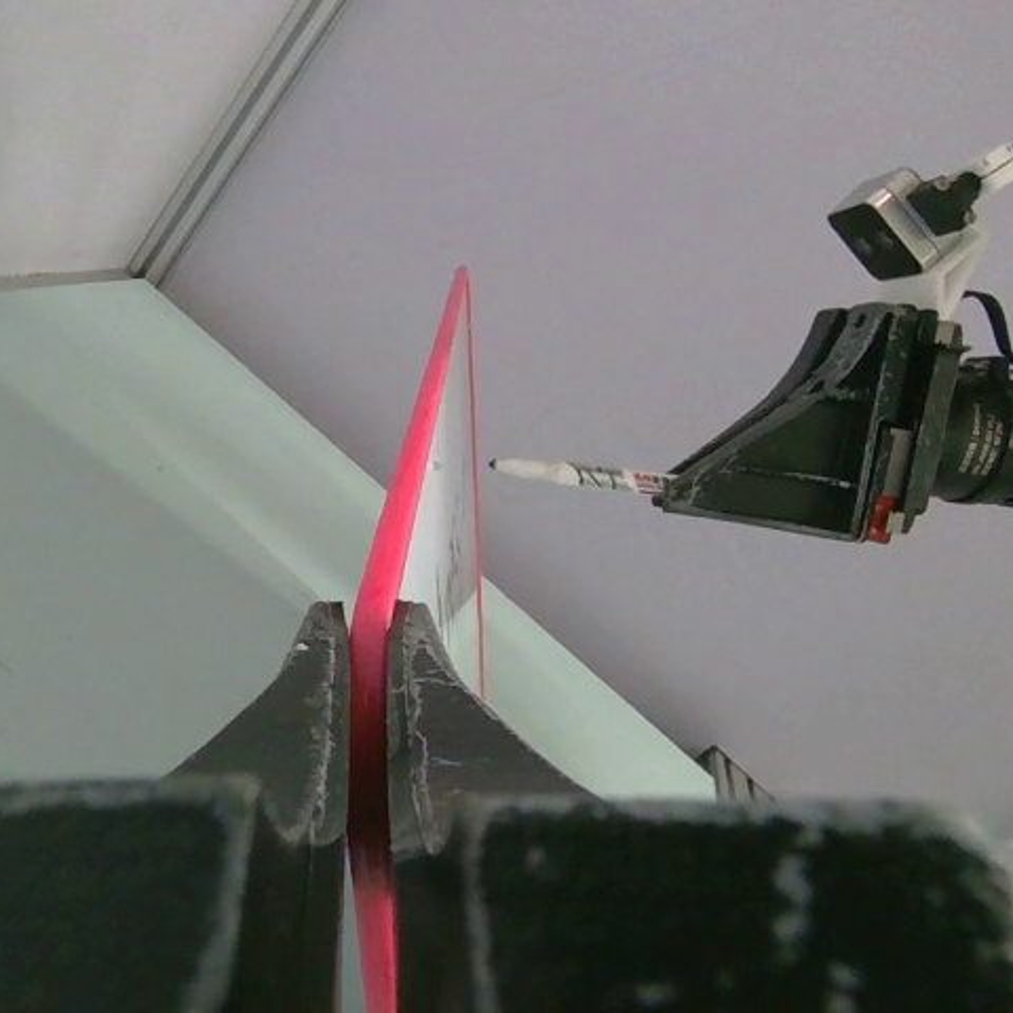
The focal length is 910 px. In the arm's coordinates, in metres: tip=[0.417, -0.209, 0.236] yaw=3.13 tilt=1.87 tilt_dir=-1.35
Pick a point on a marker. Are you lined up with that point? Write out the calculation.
Marker: at (644, 480)
Spot straight below the gripper: below the image
Gap right in the image: about 0.147 m
Gap up in the image: about 0.238 m
Image right, in the arm's axes = (cos(yaw), sin(yaw)) = (cos(3.13), sin(3.13)) = (-1.000, 0.012)
Image up, in the arm's axes = (-sin(yaw), cos(yaw)) = (-0.012, -1.000)
Move = gap right * image right + gap up * image up = 0.147 * (-1.000, 0.012) + 0.238 * (-0.012, -1.000) = (-0.150, -0.236) m
Goal = tip + move = (0.417, -0.209) + (-0.150, -0.236) = (0.267, -0.445) m
Distance to move = sqrt((-0.150)^2 + (-0.236)^2) = 0.280 m
Lined up (within 0.02 m)? 0.280 >= 0.02, so no
